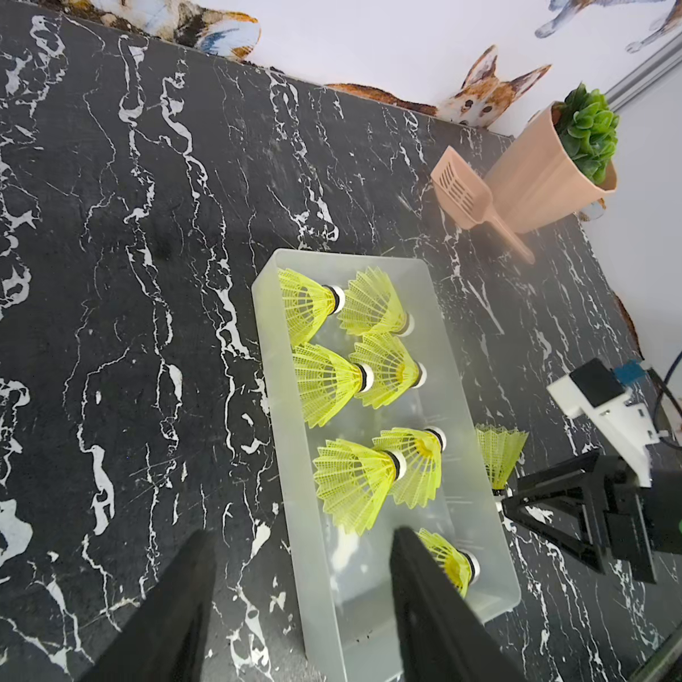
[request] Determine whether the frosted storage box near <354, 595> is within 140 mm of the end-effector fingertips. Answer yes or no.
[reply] No
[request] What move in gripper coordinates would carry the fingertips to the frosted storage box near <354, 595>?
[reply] Right by 39 mm / down by 223 mm / forward by 119 mm
